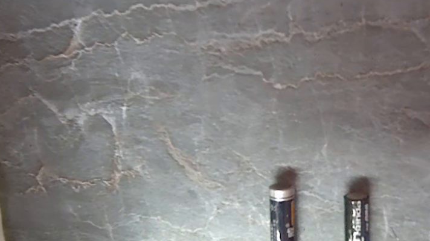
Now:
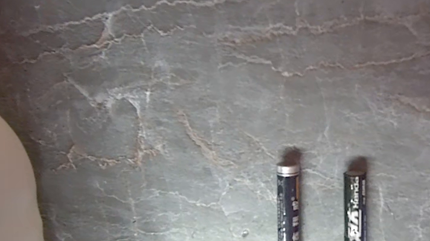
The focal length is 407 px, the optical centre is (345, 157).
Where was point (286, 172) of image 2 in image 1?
[280, 197]
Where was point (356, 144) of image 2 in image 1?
[357, 163]
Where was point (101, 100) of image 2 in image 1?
[72, 116]
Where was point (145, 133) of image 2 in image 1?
[122, 152]
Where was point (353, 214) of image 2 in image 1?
out of view
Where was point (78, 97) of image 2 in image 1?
[46, 114]
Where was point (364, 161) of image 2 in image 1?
[366, 182]
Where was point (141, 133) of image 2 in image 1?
[117, 152]
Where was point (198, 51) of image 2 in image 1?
[179, 61]
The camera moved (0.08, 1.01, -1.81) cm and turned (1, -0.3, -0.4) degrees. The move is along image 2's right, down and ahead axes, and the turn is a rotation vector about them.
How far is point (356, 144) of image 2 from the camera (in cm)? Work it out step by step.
Match in image 1: (357, 163)
Lens distortion: small
Corrected for the turn = (357, 163) rotated by (-1, 0.3, 0.4) degrees = (359, 170)
Disparity in y = 170 - 144 = 26 px
Pixels from centre = 170 - 157 = 13 px
Depth = (focal length * move down - pixels from centre * move ahead) / disparity = (407 * 1.01 - 13 * (-1.81)) / 26 = (411.07 - (-23.53)) / 26 = 434.6 / 26 = 16.7 cm
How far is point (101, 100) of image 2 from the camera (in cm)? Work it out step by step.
Match in image 1: (72, 116)
Lens distortion: small
Corrected for the turn = (72, 116) rotated by (-1, 0.3, 0.4) degrees = (76, 121)
Disparity in x = 76 - 101 = -25 px
Pixels from centre = 76 - 345 = -269 px
Depth = (focal length * move right - pixels from centre * move ahead) / disparity = (407 * 0.08 - (-269) * (-1.81)) / (-25) = (32.56 - 486.89) / (-25) = -454.33 / (-25) = 18.2 cm
